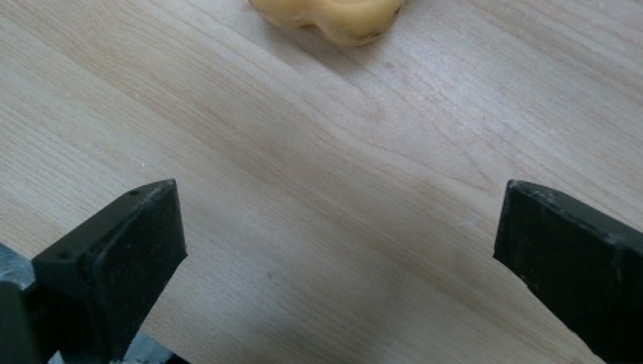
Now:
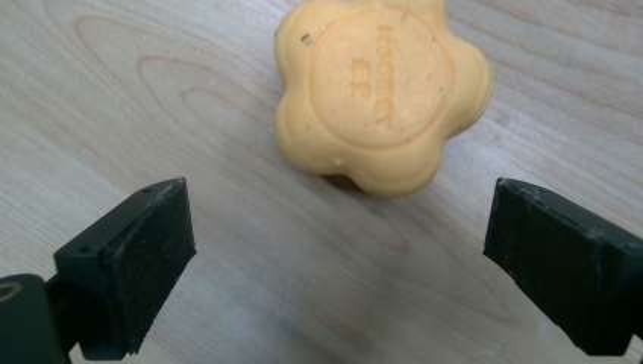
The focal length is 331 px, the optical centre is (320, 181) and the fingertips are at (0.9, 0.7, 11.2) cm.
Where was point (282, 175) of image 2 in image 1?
[252, 44]
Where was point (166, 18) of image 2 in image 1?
out of view
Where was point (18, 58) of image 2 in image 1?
out of view
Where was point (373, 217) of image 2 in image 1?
[347, 85]
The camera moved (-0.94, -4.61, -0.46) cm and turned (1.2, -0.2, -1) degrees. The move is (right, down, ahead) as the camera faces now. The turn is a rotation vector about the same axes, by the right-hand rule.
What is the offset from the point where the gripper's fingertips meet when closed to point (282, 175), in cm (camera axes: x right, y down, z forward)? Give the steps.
Match in image 1: (252, 44)
Lens distortion: small
With the camera's turn undone = (252, 44) rotated by (-1.2, 0.2, 1) degrees = (256, 51)
Shift in y = 51 - 175 = -124 px
Pixels from centre = 51 - 181 = -130 px
Depth = (focal length * move down - pixels from centre * move ahead) / shift = (331 * (-4.61) - (-130) * (-0.46)) / (-124) = (-1525.91 - 59.8) / (-124) = -1585.71 / (-124) = 12.8 cm
Right of the camera = (x - centre x) * depth / focal length = (282 - 320) * 12.8 / 331 = -1.5 cm
Down from the camera = (y - centre y) * depth / focal length = (175 - 181) * 12.8 / 331 = -0.2 cm
From the fingertips = (right, down, depth) - fingertips = (-1.5, -0.2, 12.8) - (0.9, 0.7, 11.2) = (-2.4, -0.9, 1.6) cm
Between the fingers? no
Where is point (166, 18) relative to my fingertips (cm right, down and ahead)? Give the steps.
Match in image 1: out of view, so can't triangulate
Depth ~ 12.6 cm
Right of the camera ~ -6.0 cm
Down from the camera ~ -6.3 cm
From the fingertips = (right, down, depth) - fingertips = (-6.0, -6.3, 12.6) - (0.9, 0.7, 11.2) = (-6.9, -7.0, 1.4) cm
Between the fingers? no
